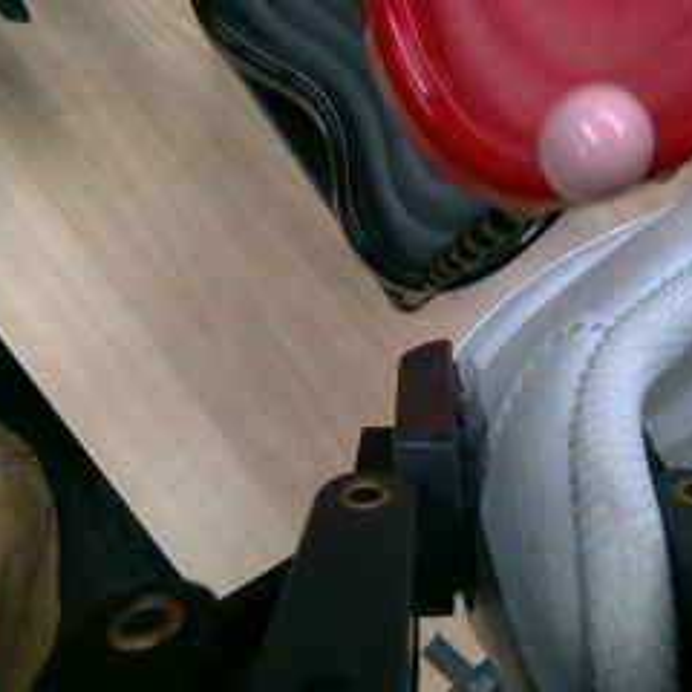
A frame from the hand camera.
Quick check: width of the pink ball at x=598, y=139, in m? 0.030 m.
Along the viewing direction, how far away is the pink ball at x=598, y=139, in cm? 16.8 cm.
